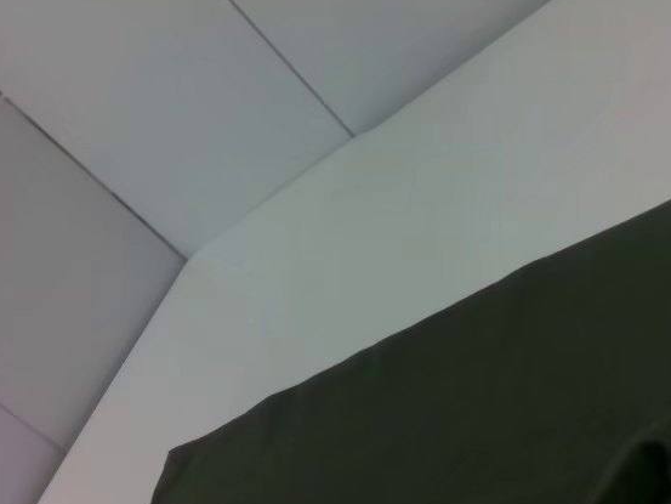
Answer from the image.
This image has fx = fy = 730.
Prompt: What distance is the spot at <540, 481> from the camera at, in centimeters? Return JSON.
Response: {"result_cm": 34.5}

Prompt: What distance is the spot at <231, 273> from the camera at, in centimeters? Return JSON.
Response: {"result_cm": 99.3}

Prompt: What distance is the spot at <24, 159> from the camera at, in centimeters? Return JSON.
Response: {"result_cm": 110.0}

Prompt: What distance is the spot at <364, 435> from the camera at, in centimeters? Return JSON.
Response: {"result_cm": 48.2}

Prompt: What distance is the spot at <657, 487> from the camera at, in centimeters? Return JSON.
Response: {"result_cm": 28.8}

Prompt: What distance is the spot at <208, 267> from the camera at, in centimeters? Return JSON.
Response: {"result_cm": 110.6}

